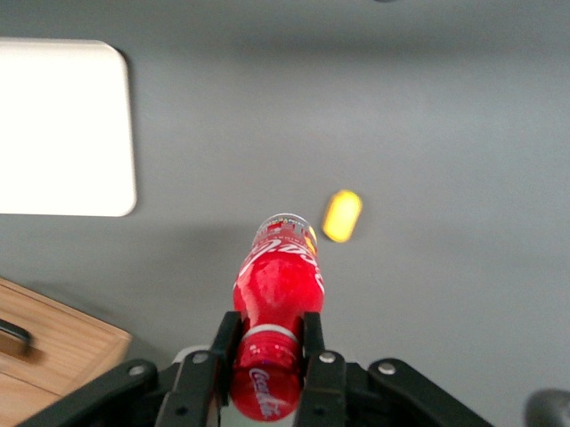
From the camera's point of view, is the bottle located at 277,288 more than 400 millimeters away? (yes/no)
No

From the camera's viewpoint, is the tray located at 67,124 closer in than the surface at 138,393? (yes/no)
No

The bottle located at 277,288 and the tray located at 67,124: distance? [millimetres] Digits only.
552

